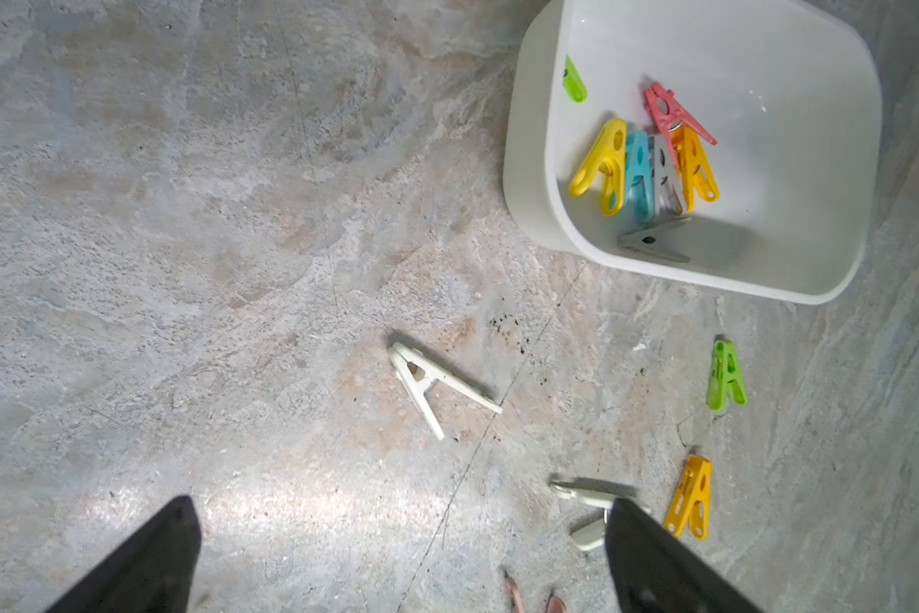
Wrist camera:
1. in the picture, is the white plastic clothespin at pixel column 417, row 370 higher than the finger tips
yes
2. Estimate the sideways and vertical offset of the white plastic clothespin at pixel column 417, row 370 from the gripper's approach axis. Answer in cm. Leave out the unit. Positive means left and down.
(-0.9, 8.3)
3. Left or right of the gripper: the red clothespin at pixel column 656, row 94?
right
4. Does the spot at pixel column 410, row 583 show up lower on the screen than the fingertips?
yes
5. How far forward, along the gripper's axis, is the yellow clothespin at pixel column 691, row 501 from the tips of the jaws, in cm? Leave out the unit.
14.4
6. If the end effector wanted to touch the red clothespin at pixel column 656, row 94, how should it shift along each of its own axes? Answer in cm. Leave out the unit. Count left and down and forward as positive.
(-17.2, -5.0, 25.0)
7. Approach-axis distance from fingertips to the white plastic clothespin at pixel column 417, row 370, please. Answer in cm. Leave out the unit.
14.4
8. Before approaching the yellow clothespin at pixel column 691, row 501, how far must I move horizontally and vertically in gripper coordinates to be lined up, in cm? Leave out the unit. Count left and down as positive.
(-20.6, 19.4)
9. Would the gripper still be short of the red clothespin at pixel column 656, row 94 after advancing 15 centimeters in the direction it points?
yes
